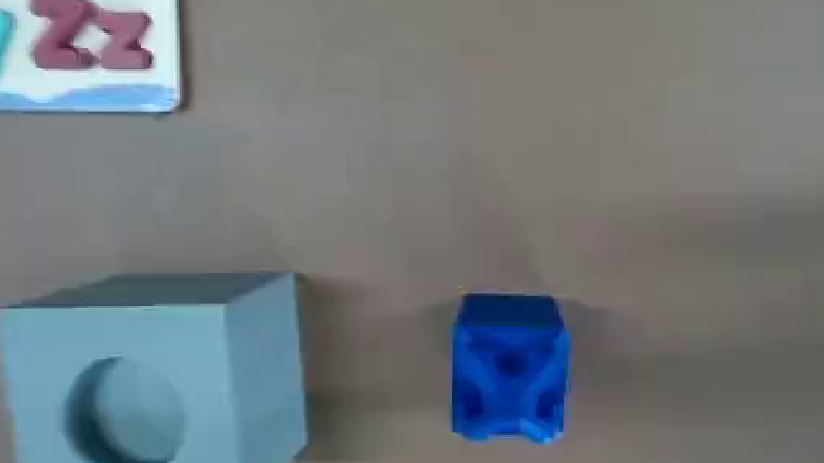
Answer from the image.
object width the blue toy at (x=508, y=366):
4.5 centimetres.
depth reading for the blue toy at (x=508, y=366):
24.5 centimetres.
